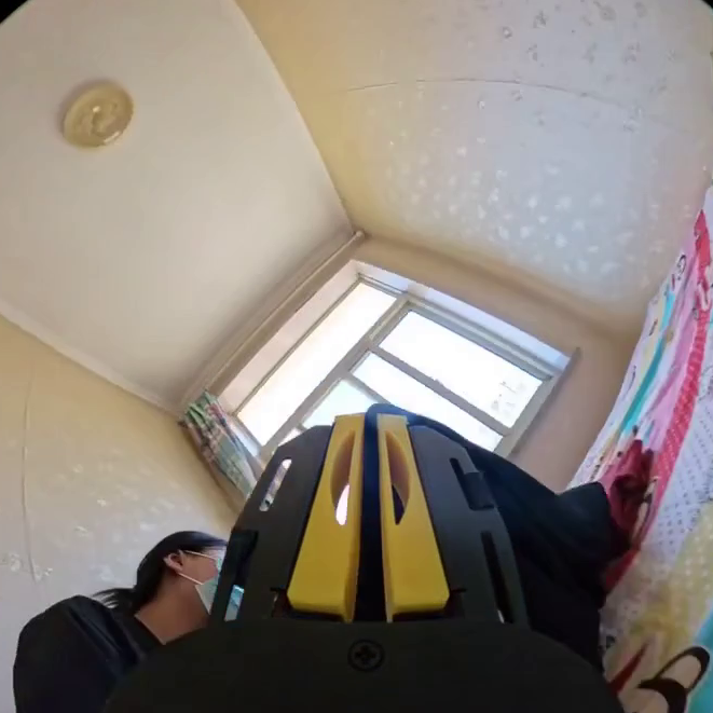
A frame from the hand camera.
The image puts the surface at x=257, y=233 at a depth of 2.49 m.
Of the two, the surface at x=506, y=304 and the surface at x=288, y=204, the farther is the surface at x=288, y=204.
From where the picture was taken, the surface at x=490, y=410 is about 1.91 m away.
In this image, the depth of the surface at x=207, y=286 is roughly 2.41 m.
